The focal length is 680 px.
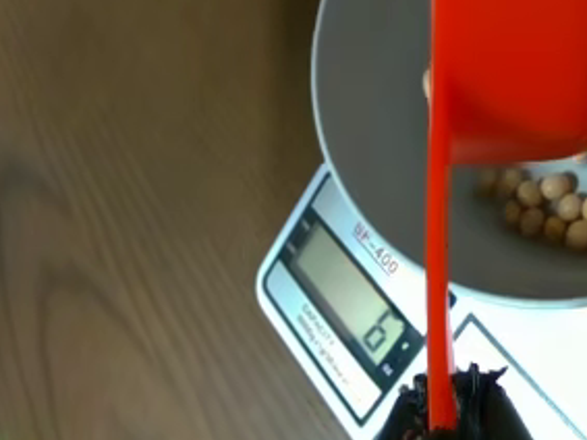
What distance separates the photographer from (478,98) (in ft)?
0.319

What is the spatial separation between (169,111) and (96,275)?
8.8 cm

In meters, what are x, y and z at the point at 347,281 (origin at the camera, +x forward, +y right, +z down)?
(0.226, 0.019, 0.020)

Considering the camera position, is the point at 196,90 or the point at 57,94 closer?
the point at 196,90

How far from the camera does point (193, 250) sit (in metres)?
0.310

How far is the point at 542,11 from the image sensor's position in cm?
9.2

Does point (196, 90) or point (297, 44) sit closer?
point (297, 44)

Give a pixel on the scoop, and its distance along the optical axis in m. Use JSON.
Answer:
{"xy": [548, 1], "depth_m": 0.092}

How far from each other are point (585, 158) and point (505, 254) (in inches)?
1.34

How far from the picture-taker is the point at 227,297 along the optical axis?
29.1cm

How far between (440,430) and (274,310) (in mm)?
174

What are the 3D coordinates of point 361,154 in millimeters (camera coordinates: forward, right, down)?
(155, 16, -15)

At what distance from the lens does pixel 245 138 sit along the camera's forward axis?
0.984ft

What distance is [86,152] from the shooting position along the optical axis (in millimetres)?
380

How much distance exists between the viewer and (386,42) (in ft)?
0.551

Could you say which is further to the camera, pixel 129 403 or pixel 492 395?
pixel 129 403

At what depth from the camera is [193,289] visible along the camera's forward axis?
30.5cm

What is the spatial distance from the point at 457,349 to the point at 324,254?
61 millimetres
